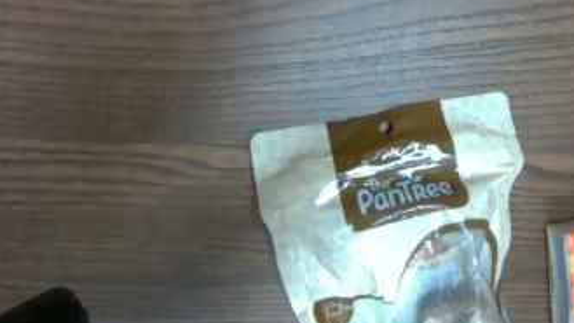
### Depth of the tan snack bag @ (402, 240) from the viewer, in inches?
The tan snack bag @ (402, 240) sits about 12.1 in away.

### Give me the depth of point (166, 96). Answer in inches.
The depth is 12.6 in.

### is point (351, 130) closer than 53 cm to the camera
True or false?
true

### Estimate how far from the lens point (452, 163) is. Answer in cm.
About 31.1 cm from the camera.

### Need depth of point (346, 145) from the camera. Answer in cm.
Roughly 31.6 cm from the viewpoint.

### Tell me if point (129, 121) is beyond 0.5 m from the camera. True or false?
false

